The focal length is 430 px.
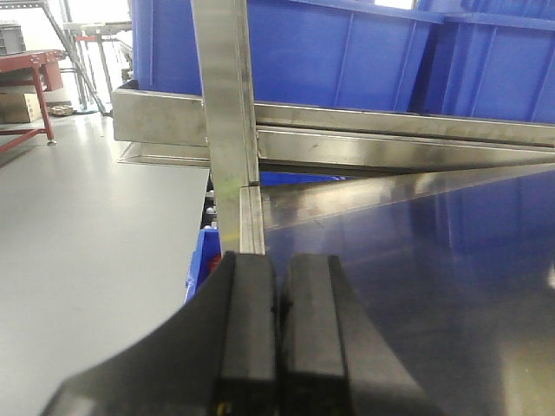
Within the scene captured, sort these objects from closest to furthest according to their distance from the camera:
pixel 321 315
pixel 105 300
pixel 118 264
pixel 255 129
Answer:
1. pixel 321 315
2. pixel 255 129
3. pixel 105 300
4. pixel 118 264

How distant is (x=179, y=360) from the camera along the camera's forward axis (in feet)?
0.231

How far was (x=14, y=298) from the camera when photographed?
5.149ft

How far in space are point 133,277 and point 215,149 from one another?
125.5cm

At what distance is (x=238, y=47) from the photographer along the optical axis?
1.639ft

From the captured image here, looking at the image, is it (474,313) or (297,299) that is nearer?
(297,299)

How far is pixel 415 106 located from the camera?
732 mm

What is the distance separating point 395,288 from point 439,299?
0.032m

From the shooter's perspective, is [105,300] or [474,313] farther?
[105,300]

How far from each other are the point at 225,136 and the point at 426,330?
1.104ft

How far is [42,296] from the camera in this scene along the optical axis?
157.1 centimetres

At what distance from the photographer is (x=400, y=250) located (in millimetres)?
398

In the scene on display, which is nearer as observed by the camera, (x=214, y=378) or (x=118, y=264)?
(x=214, y=378)

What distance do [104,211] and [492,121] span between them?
2.036 m

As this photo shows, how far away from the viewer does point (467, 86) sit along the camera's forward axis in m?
0.633

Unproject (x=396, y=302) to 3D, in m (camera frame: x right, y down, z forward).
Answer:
(0.097, 0.086, 0.327)

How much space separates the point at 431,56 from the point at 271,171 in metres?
0.337

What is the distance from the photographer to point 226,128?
1.765ft

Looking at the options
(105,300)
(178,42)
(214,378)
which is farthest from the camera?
(105,300)

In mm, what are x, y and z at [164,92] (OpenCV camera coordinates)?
(-156, -144, 642)

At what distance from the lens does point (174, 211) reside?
2.210m

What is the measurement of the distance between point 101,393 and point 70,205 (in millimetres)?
2525

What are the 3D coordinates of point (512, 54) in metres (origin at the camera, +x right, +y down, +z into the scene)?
(0.347, -0.191, 0.615)
